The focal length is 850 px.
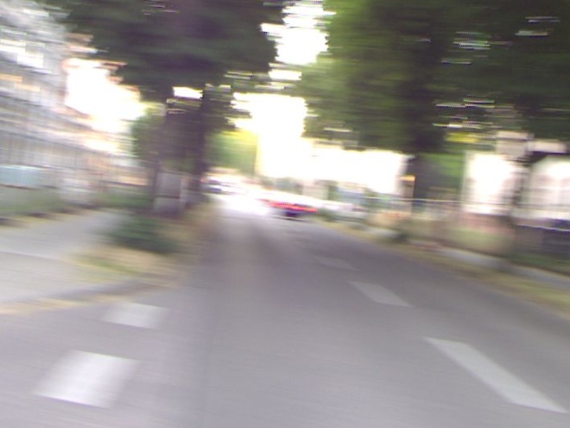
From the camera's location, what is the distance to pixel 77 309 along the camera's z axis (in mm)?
9179

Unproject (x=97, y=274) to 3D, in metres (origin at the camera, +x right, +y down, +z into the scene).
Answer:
(-2.76, 0.85, 12.29)

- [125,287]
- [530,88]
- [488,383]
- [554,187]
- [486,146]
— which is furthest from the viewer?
[554,187]

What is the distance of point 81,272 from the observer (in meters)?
12.3

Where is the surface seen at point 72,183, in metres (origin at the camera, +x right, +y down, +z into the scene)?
(-6.14, -0.83, 23.98)

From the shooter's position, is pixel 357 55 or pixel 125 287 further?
pixel 357 55

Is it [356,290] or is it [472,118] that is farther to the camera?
[472,118]

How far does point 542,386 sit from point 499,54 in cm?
1424

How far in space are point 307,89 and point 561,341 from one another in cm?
4503

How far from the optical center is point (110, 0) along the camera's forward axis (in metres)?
14.4

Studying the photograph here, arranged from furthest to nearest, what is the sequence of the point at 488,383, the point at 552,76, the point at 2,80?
1. the point at 2,80
2. the point at 552,76
3. the point at 488,383

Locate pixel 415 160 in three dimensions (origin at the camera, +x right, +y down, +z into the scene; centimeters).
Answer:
(501, -203, 3388)

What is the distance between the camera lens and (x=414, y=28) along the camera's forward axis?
101 feet

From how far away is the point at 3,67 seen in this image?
4835 cm

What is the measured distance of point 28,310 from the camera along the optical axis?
856 cm

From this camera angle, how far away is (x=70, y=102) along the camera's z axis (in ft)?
228

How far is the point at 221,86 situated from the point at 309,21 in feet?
72.4

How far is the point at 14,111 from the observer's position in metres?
52.7

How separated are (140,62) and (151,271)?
3.76 metres

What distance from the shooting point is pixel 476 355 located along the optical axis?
9.75m

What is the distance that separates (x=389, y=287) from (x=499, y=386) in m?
9.33

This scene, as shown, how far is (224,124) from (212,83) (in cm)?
3521

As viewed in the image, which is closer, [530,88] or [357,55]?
[530,88]
